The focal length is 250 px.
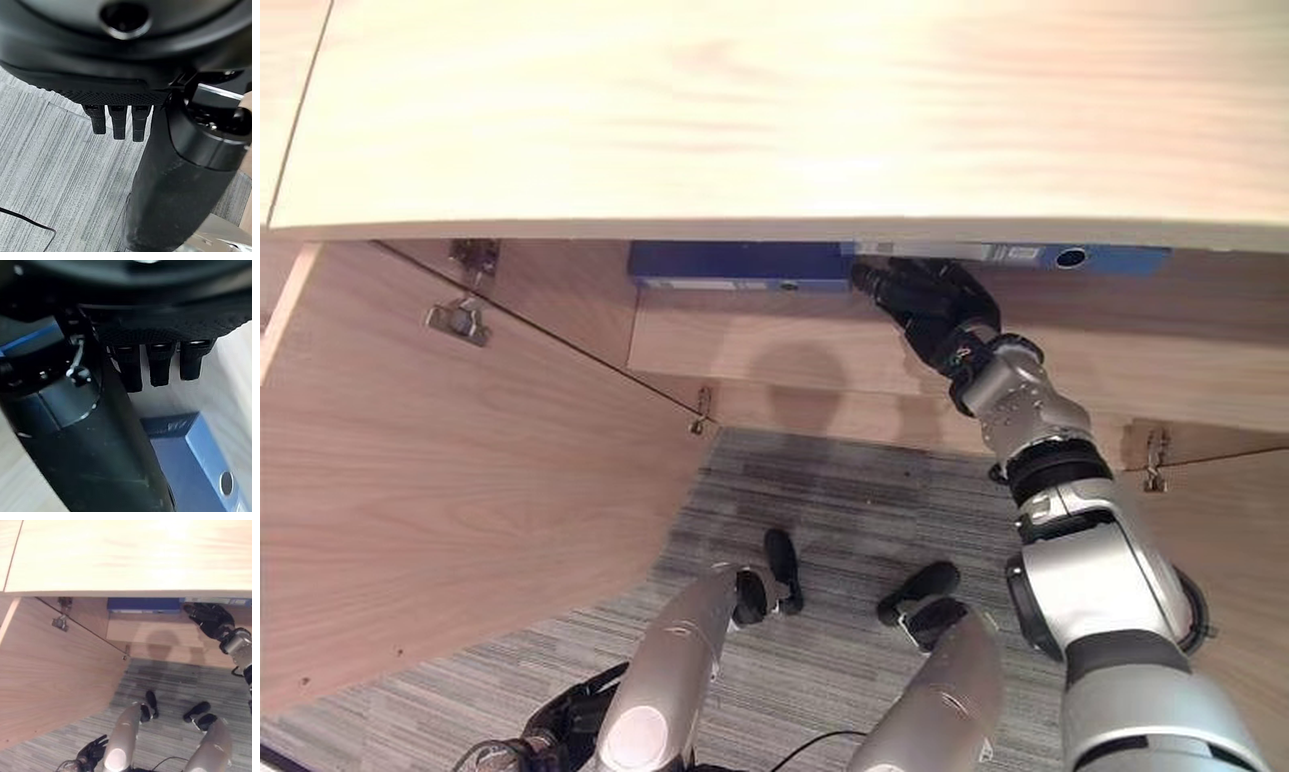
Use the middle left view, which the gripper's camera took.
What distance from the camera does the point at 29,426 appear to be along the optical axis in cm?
6.1

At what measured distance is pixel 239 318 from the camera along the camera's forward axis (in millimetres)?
66

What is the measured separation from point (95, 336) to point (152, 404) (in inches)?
5.00

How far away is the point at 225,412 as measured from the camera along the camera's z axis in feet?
0.558

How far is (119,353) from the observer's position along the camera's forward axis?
4.88 inches

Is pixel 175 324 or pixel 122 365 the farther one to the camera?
pixel 122 365

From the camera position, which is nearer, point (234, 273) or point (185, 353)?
point (234, 273)

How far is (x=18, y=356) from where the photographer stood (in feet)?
0.206

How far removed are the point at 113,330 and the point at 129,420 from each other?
0.083ft

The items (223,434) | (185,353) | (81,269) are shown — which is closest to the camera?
(81,269)

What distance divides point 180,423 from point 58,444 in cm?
12.3

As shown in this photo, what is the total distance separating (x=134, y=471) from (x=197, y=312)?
0.154ft

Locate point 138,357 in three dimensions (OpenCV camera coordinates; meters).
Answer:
(0.007, -0.015, 0.135)

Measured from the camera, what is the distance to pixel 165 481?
3.47 inches

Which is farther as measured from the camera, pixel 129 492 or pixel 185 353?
pixel 185 353

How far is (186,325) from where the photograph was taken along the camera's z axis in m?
0.071

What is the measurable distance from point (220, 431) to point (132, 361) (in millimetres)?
86

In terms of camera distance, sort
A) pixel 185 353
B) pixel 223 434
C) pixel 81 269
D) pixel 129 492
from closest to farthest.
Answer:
pixel 81 269
pixel 129 492
pixel 185 353
pixel 223 434

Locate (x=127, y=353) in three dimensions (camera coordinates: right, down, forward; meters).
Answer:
(0.001, -0.016, 0.127)

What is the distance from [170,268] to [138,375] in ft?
0.315

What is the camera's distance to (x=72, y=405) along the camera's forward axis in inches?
2.41

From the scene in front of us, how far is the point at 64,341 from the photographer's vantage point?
62 mm

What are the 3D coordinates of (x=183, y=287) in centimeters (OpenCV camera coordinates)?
(1.2, -2.0, 5.4)
